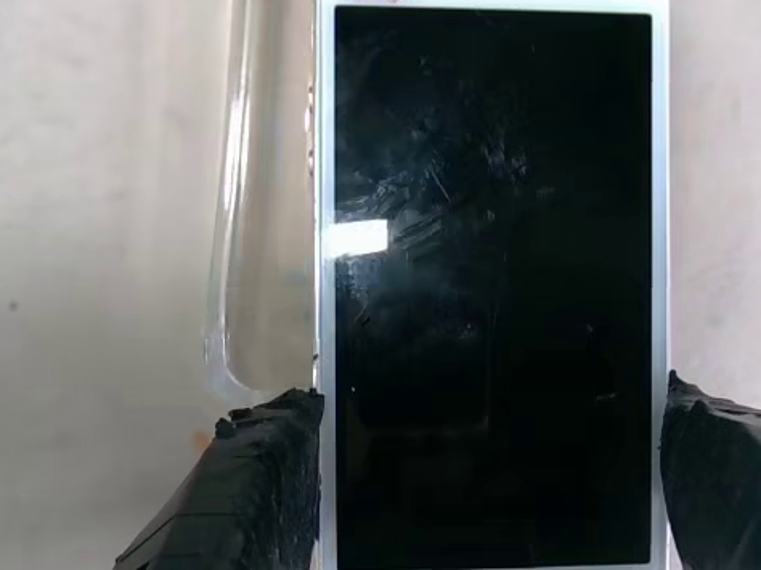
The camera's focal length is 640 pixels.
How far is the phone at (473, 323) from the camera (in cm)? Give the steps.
Actual size ≈ 5.1 cm
Edges: (318, 323), (665, 323)
Apparent size = 665 - 318 = 347 px
Distance from the camera = focal length * actual size / apparent size = 640 * 5.1 / 347 = 9.4 cm
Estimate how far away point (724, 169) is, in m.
0.111
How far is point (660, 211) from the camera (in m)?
0.095
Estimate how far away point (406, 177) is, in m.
0.092
